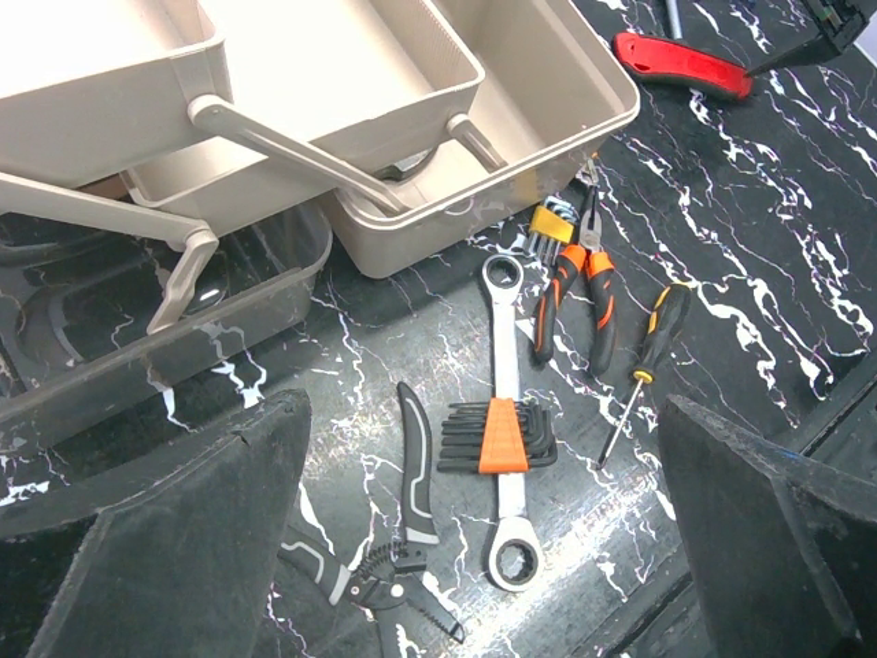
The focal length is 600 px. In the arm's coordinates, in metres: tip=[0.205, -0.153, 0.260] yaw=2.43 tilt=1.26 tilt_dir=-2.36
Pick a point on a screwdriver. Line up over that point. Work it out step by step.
Screwdriver: pixel (647, 344)
Where the gripper would land: (389, 501)
Gap right in the picture ≈ 0.182 m
Gap up in the picture ≈ 0.116 m
Picture right, in the arm's axes = (cos(yaw), sin(yaw)) = (cos(2.43), sin(2.43)) = (-0.757, 0.653)
Picture up, in the arm's axes = (-sin(yaw), cos(yaw)) = (-0.653, -0.757)
Move = gap right × picture right + gap up × picture up = 0.182 × (-0.757, 0.653) + 0.116 × (-0.653, -0.757) = (-0.214, 0.031) m
Target = tip + move = (0.205, -0.153) + (-0.214, 0.031) = (-0.009, -0.122) m
Length of the move = √((-0.214)² + 0.031²) = 0.216 m
Already lined up (within 0.02 m)? 0.216 ≥ 0.02, so no
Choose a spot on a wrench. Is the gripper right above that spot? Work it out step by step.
Wrench: pixel (506, 357)
Where the gripper would land: (389, 501)
Gap right in the picture ≈ 0.074 m
Gap up in the picture ≈ 0.099 m
Picture right, in the arm's axes = (cos(yaw), sin(yaw)) = (cos(2.43), sin(2.43)) = (-0.757, 0.653)
Picture up, in the arm's axes = (-sin(yaw), cos(yaw)) = (-0.653, -0.757)
Move = gap right × picture right + gap up × picture up = 0.074 × (-0.757, 0.653) + 0.099 × (-0.653, -0.757) = (-0.121, -0.027) m
Target = tip + move = (0.205, -0.153) + (-0.121, -0.027) = (0.084, -0.180) m
Length of the move = √((-0.121)² + (-0.027)²) = 0.124 m
Lined up (within 0.02 m)? 0.124 ≥ 0.02, so no
